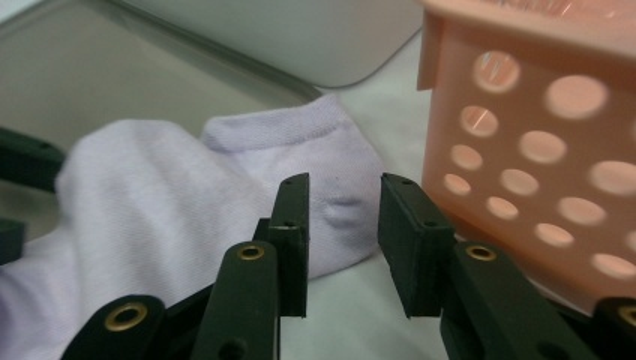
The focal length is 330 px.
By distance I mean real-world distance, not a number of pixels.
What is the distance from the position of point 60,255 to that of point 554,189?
172mm

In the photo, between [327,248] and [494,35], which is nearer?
[494,35]

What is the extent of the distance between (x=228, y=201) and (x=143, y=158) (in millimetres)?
37

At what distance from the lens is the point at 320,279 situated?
12.0 cm

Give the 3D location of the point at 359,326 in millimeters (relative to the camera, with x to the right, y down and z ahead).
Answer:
(14, 49, 109)

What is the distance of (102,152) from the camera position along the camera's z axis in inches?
4.77

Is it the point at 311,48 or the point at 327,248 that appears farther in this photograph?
the point at 311,48

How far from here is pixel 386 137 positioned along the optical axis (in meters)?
0.15

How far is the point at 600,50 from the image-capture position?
52 millimetres

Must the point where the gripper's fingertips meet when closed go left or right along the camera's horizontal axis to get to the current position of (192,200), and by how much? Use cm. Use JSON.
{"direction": "left", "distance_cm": 5.2}

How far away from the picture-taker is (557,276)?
105 millimetres

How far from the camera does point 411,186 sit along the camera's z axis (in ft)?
0.32

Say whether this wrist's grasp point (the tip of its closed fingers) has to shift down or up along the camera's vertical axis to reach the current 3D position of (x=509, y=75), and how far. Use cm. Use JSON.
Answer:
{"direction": "up", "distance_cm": 3.1}

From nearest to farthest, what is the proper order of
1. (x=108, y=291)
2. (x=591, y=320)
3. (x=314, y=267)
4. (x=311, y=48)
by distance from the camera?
(x=591, y=320)
(x=108, y=291)
(x=314, y=267)
(x=311, y=48)

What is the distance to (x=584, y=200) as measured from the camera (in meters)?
0.08

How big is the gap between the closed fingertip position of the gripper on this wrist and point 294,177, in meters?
0.02

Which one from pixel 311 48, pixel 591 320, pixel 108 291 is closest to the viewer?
pixel 591 320

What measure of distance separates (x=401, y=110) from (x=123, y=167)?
0.405 ft

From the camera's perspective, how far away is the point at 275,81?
0.18 metres

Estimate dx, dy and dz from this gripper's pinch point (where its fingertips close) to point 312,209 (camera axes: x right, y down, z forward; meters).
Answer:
(-0.010, 0.002, 0.003)

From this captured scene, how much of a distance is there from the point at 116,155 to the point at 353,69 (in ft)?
0.37

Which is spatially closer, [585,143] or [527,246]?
[585,143]

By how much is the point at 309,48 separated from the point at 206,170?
0.07m

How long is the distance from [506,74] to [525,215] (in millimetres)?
47

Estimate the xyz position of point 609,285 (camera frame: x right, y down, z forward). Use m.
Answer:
(0.085, 0.030, 0.093)

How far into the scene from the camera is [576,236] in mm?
88

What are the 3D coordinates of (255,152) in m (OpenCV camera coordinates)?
(-0.028, -0.013, 0.150)
